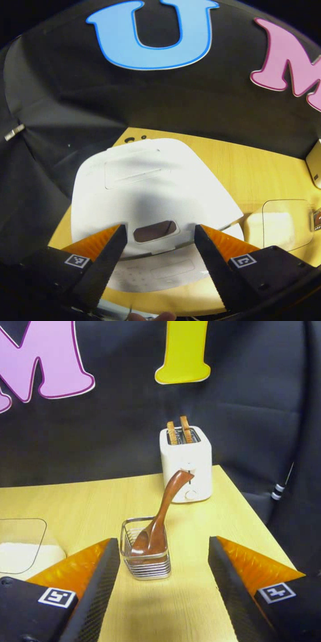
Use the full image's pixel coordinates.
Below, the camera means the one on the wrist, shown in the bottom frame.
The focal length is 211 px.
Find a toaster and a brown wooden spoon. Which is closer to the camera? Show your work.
Toaster: at (185, 462), depth ≈ 48.1 cm
Brown wooden spoon: at (162, 511), depth ≈ 33.8 cm
Depths: 33.8 < 48.1
Closer to the camera: brown wooden spoon
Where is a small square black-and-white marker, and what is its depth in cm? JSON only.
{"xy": [56, 598], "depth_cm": 6.0}
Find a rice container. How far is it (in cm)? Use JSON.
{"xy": [9, 548], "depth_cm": 36.9}
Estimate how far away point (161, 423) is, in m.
0.617
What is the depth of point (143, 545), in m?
0.316
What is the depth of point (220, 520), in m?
0.453
